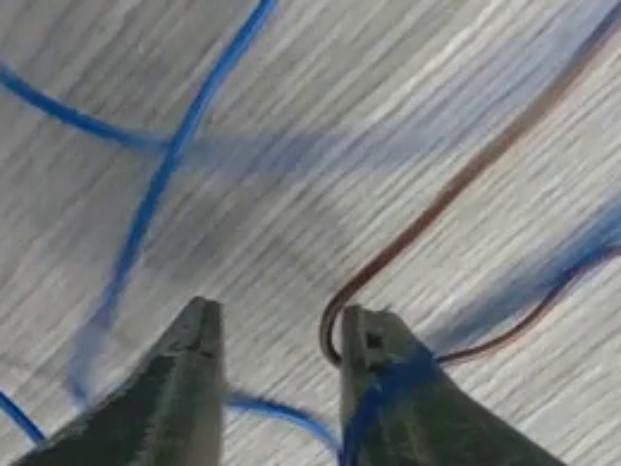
Looking at this photo, what's the depth of the point at (32,1)? -> around 0.130 metres
What depth does the camera see the point at (266,46) at? -> around 0.137 metres
Estimate depth: the point at (486,51). -> around 0.141 metres
Work out how far the point at (486,51) is from the point at (266,46). -> around 0.030 metres
Judging from the image, how far is the point at (263,206) from the point at (323,48)? -> around 0.026 metres
distance camera the point at (323,48) -> around 0.138 metres
distance camera the point at (161,261) -> around 0.156 metres
Depth of the point at (263,206) from the viewer? -> around 0.152 metres
